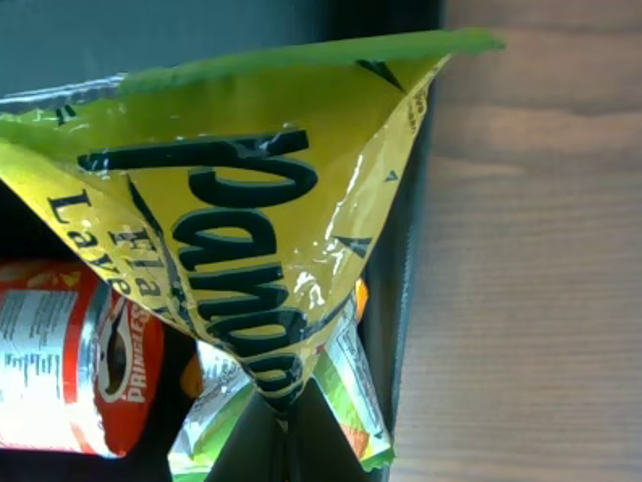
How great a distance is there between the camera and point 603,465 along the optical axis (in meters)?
0.277

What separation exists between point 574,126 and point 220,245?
154 mm

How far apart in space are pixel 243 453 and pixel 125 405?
0.413 feet

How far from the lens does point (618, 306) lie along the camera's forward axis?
223 mm

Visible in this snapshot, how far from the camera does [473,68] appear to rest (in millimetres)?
171

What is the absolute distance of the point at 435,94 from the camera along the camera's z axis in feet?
0.574

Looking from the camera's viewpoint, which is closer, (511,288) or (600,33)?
(600,33)

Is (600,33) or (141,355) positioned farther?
(141,355)

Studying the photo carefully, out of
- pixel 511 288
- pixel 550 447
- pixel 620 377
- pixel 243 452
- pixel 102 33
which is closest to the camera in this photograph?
pixel 243 452

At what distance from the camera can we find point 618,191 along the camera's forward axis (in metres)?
0.195

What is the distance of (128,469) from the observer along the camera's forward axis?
0.200 m

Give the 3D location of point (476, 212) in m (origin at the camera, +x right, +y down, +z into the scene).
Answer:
(0.057, -0.011, 0.200)

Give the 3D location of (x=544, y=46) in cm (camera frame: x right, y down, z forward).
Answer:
(6.9, -6.1, 16.7)

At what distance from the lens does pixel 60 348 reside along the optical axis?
152mm

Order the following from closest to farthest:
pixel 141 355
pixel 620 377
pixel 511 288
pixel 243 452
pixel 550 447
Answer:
pixel 243 452 → pixel 141 355 → pixel 511 288 → pixel 620 377 → pixel 550 447

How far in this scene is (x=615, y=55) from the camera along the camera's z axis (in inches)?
6.66

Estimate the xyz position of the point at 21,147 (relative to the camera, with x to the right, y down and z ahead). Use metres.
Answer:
(-0.037, -0.011, 0.061)

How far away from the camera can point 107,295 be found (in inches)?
6.57

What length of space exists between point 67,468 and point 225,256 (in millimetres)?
176

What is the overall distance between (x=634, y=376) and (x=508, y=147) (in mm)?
131

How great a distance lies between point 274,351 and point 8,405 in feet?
0.384

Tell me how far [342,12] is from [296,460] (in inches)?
5.27

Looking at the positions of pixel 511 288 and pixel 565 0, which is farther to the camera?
pixel 511 288
